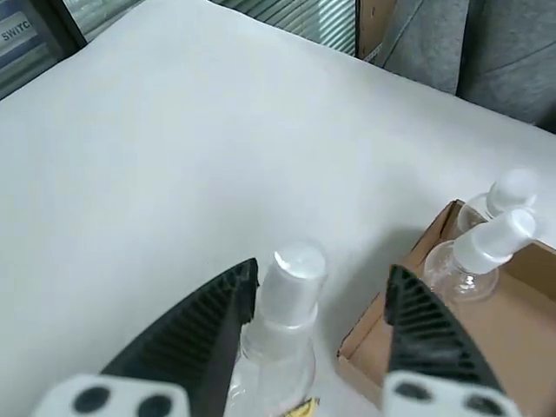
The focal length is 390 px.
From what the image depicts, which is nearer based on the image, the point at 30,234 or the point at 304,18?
the point at 30,234

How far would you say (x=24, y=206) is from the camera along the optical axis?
40.1cm

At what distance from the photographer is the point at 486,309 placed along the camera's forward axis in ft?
0.980

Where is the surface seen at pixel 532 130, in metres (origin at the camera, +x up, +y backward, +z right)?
(0.078, -0.393, 0.246)

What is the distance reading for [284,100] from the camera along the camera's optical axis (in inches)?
17.50

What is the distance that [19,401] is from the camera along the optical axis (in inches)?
11.86

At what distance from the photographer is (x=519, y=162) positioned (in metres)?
0.374

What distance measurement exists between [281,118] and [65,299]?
0.896 ft

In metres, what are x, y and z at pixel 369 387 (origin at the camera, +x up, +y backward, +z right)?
(-0.120, -0.263, 0.056)

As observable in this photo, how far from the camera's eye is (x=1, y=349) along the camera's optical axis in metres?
0.324

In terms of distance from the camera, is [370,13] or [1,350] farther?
[370,13]

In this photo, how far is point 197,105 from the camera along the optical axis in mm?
453

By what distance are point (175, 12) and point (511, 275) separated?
534mm

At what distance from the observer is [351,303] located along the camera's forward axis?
1.031 ft

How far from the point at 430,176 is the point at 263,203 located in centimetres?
16.0

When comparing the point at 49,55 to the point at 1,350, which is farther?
the point at 49,55

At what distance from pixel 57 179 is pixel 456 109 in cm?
42.6
